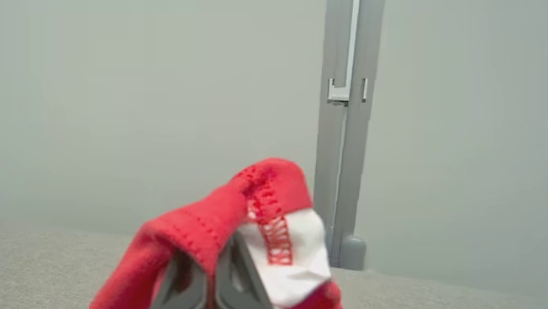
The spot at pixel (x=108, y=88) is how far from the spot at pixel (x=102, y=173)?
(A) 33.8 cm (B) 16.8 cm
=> (B)
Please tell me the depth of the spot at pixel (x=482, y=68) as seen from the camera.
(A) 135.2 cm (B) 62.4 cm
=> (B)
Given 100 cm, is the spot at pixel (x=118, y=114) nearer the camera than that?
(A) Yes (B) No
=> (A)
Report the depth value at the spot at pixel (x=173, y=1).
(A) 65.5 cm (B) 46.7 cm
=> (A)
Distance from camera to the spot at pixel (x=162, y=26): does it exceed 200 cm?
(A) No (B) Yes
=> (A)
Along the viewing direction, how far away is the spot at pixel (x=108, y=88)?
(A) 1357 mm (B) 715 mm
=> (B)
